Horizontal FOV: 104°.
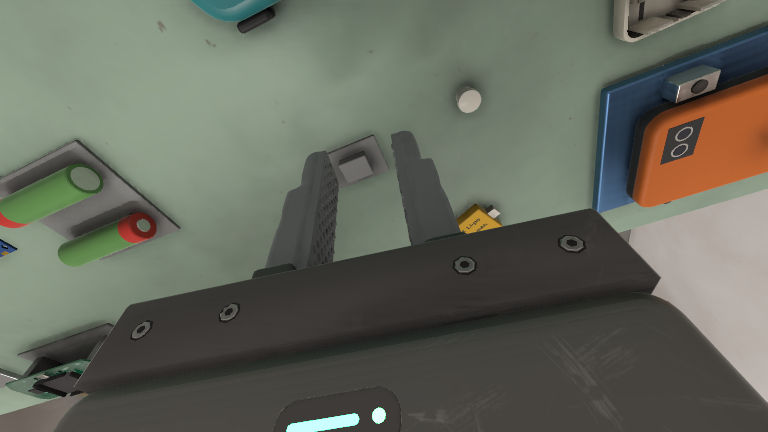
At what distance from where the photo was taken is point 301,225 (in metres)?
0.103

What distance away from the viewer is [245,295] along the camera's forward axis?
6.7 centimetres

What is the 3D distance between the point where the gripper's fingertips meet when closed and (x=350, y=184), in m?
0.077

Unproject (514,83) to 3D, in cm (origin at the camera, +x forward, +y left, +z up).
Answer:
(18.9, -8.1, 8.3)

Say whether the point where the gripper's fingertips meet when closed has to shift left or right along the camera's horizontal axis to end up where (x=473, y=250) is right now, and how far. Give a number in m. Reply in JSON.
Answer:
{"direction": "right", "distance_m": 0.029}

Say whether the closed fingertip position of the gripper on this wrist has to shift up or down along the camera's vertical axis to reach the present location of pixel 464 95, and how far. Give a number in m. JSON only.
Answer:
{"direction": "up", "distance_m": 0.043}

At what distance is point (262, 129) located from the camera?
197mm

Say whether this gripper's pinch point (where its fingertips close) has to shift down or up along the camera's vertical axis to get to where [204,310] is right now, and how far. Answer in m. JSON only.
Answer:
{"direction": "down", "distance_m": 0.049}

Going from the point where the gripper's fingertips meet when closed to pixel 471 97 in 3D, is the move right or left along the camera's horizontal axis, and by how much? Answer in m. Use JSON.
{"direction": "right", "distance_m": 0.062}

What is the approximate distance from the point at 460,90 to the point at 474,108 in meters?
0.014

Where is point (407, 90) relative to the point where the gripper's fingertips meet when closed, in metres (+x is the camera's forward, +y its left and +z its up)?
(0.038, -0.025, 0.050)

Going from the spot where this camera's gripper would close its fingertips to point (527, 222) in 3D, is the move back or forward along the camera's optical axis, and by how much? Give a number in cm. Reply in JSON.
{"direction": "back", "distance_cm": 8.5}

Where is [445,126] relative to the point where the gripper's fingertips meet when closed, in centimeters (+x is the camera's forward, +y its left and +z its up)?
(5.5, -5.2, 3.2)

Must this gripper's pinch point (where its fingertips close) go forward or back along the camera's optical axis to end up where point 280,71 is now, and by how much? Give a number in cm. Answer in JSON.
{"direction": "forward", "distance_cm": 2.6}

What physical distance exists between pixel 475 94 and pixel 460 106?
1.0 cm

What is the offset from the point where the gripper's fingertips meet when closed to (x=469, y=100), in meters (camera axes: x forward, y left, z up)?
(0.031, -0.061, 0.041)

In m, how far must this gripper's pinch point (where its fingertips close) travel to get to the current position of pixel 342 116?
0.060

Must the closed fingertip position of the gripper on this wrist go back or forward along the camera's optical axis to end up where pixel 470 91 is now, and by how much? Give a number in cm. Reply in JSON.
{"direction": "forward", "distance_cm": 2.8}

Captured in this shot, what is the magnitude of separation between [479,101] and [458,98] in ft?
0.042

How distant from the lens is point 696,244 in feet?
3.498
